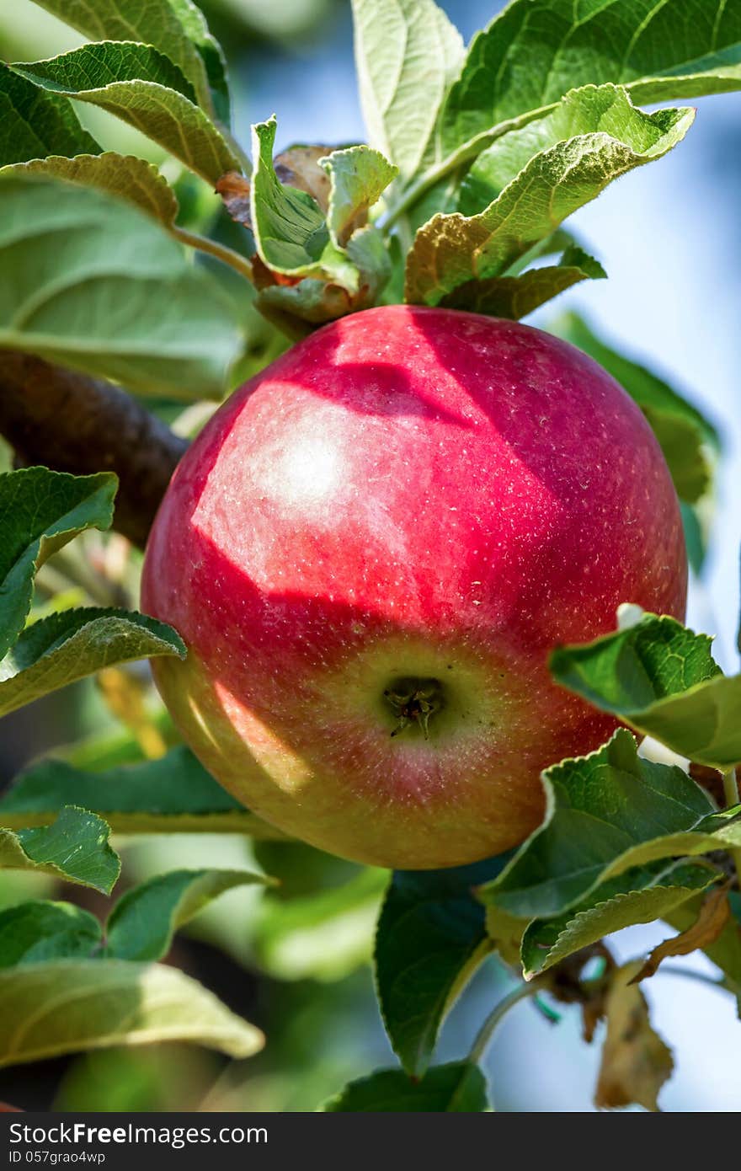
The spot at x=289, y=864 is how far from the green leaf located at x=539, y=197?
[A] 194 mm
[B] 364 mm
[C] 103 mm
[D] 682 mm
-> A
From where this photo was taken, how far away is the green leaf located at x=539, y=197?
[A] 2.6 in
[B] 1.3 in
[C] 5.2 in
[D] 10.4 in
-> D
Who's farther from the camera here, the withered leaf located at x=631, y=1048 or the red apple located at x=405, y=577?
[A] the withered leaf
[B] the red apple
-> A
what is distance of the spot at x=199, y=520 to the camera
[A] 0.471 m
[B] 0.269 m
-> B
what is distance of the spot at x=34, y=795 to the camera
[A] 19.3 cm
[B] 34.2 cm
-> B
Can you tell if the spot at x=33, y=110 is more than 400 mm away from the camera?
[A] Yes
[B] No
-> B
